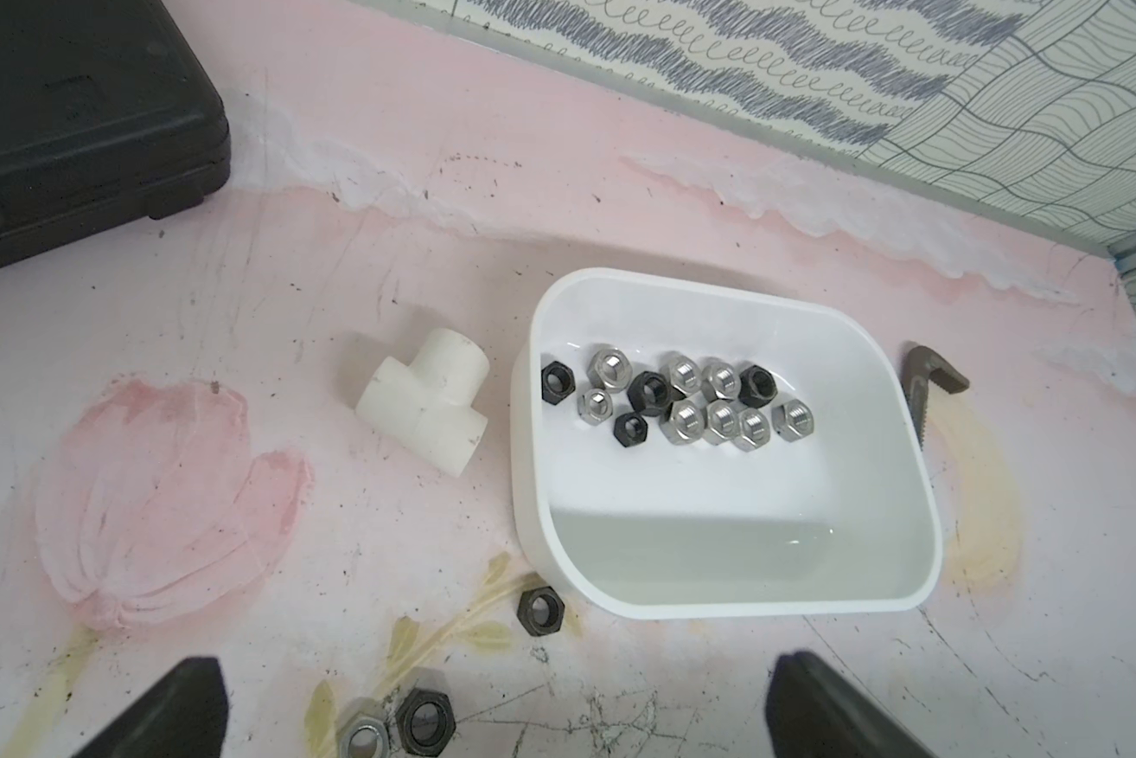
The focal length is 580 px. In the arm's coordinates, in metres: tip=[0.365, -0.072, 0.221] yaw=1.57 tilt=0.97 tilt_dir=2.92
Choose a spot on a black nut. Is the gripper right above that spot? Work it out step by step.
Black nut: pixel (424, 745)
Spot straight below the gripper: (368, 681)
Offset right in the image ≈ 0.027 m
Offset up in the image ≈ -0.024 m
Image right, in the arm's axes = (cos(yaw), sin(yaw)) = (cos(1.57), sin(1.57)) = (0.001, 1.000)
Image up, in the arm's axes = (-sin(yaw), cos(yaw)) = (-1.000, 0.001)
Move = offset right × image right + offset up × image up = 0.027 × (0.001, 1.000) + (-0.024) × (-1.000, 0.001) = (0.024, 0.027) m
Goal = tip + move = (0.365, -0.072) + (0.024, 0.027) = (0.389, -0.045) m
Distance to move = √(0.024² + 0.027²) = 0.036 m
Lined up (within 0.02 m)? 0.036 ≥ 0.02, so no
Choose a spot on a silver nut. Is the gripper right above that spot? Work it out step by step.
Silver nut: pixel (609, 366)
Spot straight below the gripper: (368, 681)
Offset right in the image ≈ 0.133 m
Offset up in the image ≈ 0.163 m
Image right, in the arm's axes = (cos(yaw), sin(yaw)) = (cos(1.57), sin(1.57)) = (0.001, 1.000)
Image up, in the arm's axes = (-sin(yaw), cos(yaw)) = (-1.000, 0.001)
Move = offset right × image right + offset up × image up = 0.133 × (0.001, 1.000) + 0.163 × (-1.000, 0.001) = (-0.163, 0.133) m
Goal = tip + move = (0.365, -0.072) + (-0.163, 0.133) = (0.202, 0.061) m
Distance to move = √((-0.163)² + 0.133²) = 0.210 m
Lined up (within 0.02 m)? 0.210 ≥ 0.02, so no
